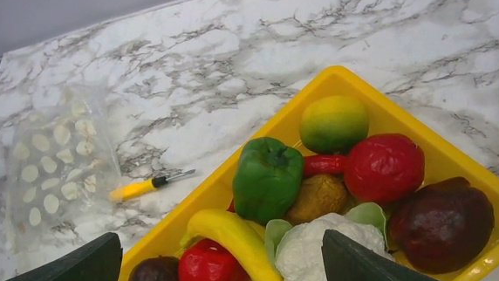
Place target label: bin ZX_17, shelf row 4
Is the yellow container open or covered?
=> Open
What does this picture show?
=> A yellow container of fruit and vegetables sits on a marbled surface, with a small yellow and black tool and a clear bag with pale spots beside it.
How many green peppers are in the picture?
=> One
Judging by the image, how wide do you think the food at pixel [265, 179] is? [mm] Reply in plain English.
=> Approximately 64 millimetres.
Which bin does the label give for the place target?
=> The label gives bin ZX_17.
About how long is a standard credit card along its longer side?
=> About 8.6 cm
